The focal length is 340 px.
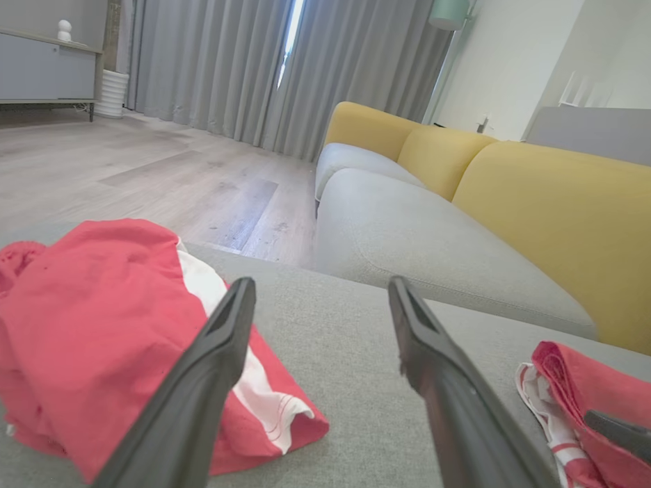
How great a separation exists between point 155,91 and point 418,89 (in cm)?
261.3

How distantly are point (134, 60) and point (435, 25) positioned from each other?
2779 mm

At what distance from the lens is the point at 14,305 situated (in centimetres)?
16.8

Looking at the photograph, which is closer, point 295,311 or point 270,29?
point 295,311

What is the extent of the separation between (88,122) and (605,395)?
3.074 metres

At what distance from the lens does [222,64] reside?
10.874 ft

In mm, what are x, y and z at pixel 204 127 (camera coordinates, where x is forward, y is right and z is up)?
(3525, -1253, 1200)

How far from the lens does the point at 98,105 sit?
2.650 meters

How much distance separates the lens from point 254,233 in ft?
4.762

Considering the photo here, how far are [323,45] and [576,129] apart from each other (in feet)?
8.405

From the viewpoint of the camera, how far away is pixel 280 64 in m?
3.352

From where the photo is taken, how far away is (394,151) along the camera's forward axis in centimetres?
276.3

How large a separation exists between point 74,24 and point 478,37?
3.069 metres

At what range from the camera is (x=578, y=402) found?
0.790 feet

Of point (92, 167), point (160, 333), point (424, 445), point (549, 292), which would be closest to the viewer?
point (160, 333)

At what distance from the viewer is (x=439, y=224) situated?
92.8cm

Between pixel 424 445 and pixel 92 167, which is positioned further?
pixel 92 167

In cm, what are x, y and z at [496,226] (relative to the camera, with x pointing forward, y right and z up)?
(124.1, 62.2, 6.3)

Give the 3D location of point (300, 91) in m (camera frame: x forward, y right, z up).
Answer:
(3.436, -0.254, 1.516)

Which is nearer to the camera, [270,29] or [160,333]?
[160,333]

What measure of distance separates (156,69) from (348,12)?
1.911 metres

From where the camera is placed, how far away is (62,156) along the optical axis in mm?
1641

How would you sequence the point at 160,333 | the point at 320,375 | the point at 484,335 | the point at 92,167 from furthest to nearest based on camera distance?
the point at 92,167
the point at 484,335
the point at 320,375
the point at 160,333
